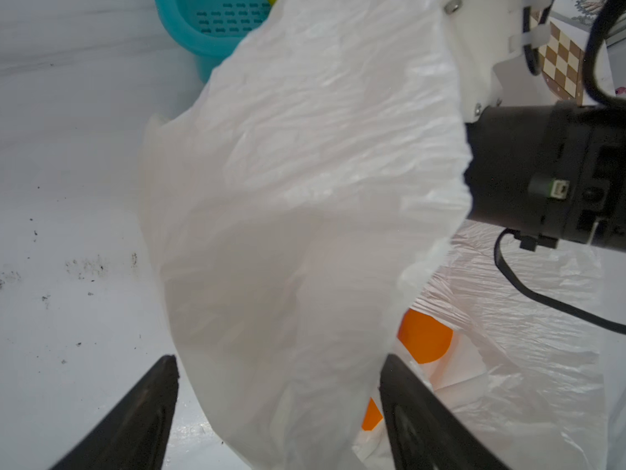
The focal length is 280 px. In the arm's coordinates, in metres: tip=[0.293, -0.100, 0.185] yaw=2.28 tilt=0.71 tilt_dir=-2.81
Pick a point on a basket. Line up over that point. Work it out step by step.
Basket: pixel (213, 5)
Going straight down, the gripper lands at: (219, 308)
Offset right in the image ≈ -0.017 m
Offset up in the image ≈ 0.292 m
Image right, in the arm's axes = (cos(yaw), sin(yaw)) = (cos(2.28), sin(2.28)) = (-0.651, 0.759)
Image up, in the arm's axes = (-sin(yaw), cos(yaw)) = (-0.759, -0.651)
Move = offset right × image right + offset up × image up = -0.017 × (-0.651, 0.759) + 0.292 × (-0.759, -0.651) = (-0.211, -0.203) m
New position = tip + move = (0.293, -0.100) + (-0.211, -0.203) = (0.082, -0.303) m
Length of the move = √((-0.211)² + (-0.203)²) = 0.293 m
Lined up before moving (within 0.02 m)? 0.293 ≥ 0.02, so no
